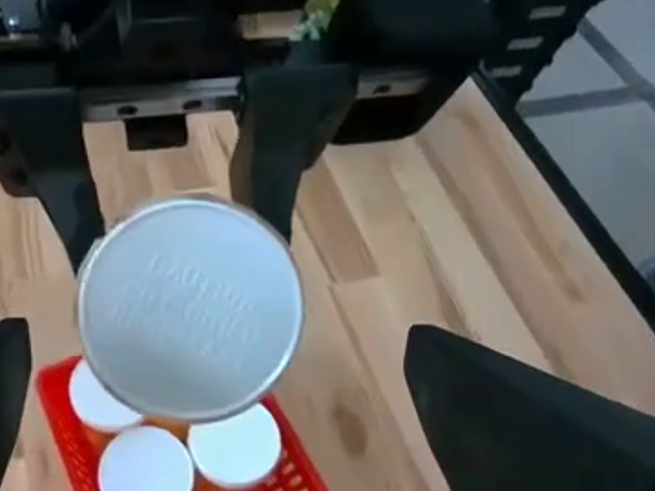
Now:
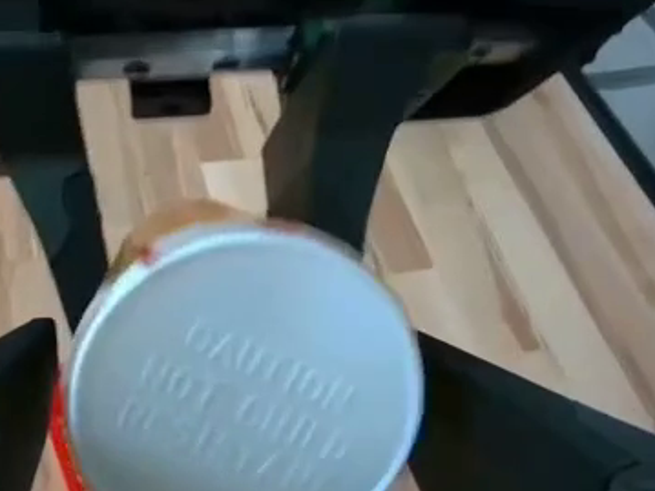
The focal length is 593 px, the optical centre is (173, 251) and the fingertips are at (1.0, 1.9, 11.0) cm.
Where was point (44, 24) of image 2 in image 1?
[60, 81]
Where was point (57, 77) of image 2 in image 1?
[70, 117]
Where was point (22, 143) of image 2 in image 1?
[47, 162]
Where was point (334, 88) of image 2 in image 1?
[261, 116]
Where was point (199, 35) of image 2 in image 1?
[171, 85]
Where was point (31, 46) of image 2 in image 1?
[53, 94]
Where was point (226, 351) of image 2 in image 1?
[175, 274]
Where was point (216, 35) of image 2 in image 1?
[183, 85]
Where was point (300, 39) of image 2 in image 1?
[244, 85]
